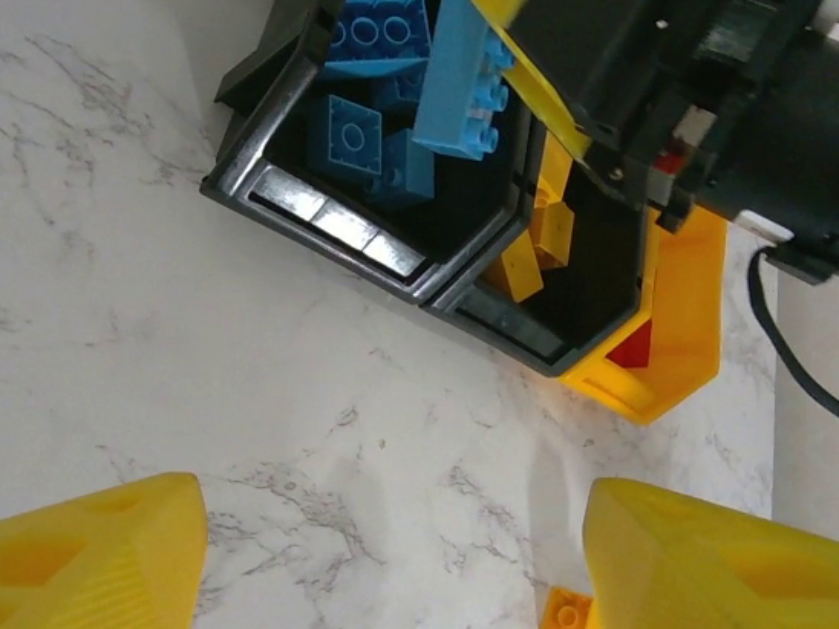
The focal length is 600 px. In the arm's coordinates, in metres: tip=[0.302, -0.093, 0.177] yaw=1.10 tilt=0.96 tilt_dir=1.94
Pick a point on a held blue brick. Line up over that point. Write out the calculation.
Held blue brick: at (457, 71)
Going straight down, the gripper lands at: (81, 445)
Gap right in the picture ≈ 0.086 m
Gap up in the picture ≈ 0.135 m
Picture right, in the arm's axes = (cos(yaw), sin(yaw)) = (cos(1.10), sin(1.10)) = (0.454, 0.891)
Picture up, in the arm's axes = (-sin(yaw), cos(yaw)) = (-0.891, 0.454)
Move = gap right × picture right + gap up × picture up = 0.086 × (0.454, 0.891) + 0.135 × (-0.891, 0.454) = (-0.081, 0.138) m
Target = tip + move = (0.302, -0.093) + (-0.081, 0.138) = (0.221, 0.045) m
Distance to move = √((-0.081)² + 0.138²) = 0.160 m
Already lined up (within 0.02 m)? 0.160 ≥ 0.02, so no
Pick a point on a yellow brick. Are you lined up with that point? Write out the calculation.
Yellow brick: at (568, 615)
Going straight down, the gripper lands at: (81, 445)
Gap right in the picture ≈ 0.297 m
Gap up in the picture ≈ -0.120 m
Picture right, in the arm's axes = (cos(yaw), sin(yaw)) = (cos(1.10), sin(1.10)) = (0.454, 0.891)
Picture up, in the arm's axes = (-sin(yaw), cos(yaw)) = (-0.891, 0.454)
Move = gap right × picture right + gap up × picture up = 0.297 × (0.454, 0.891) + (-0.120) × (-0.891, 0.454) = (0.242, 0.210) m
Target = tip + move = (0.302, -0.093) + (0.242, 0.210) = (0.544, 0.117) m
Distance to move = √(0.242² + 0.210²) = 0.320 m
Lined up (within 0.02 m)? 0.320 ≥ 0.02, so no
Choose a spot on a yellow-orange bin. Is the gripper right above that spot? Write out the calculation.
Yellow-orange bin: at (683, 340)
Going straight down, the gripper lands at: (81, 445)
Gap right in the picture ≈ 0.386 m
Gap up in the picture ≈ 0.064 m
Picture right, in the arm's axes = (cos(yaw), sin(yaw)) = (cos(1.10), sin(1.10)) = (0.454, 0.891)
Picture up, in the arm's axes = (-sin(yaw), cos(yaw)) = (-0.891, 0.454)
Move = gap right × picture right + gap up × picture up = 0.386 × (0.454, 0.891) + 0.064 × (-0.891, 0.454) = (0.118, 0.373) m
Target = tip + move = (0.302, -0.093) + (0.118, 0.373) = (0.420, 0.280) m
Distance to move = √(0.118² + 0.373²) = 0.391 m
Lined up (within 0.02 m)? 0.391 ≥ 0.02, so no
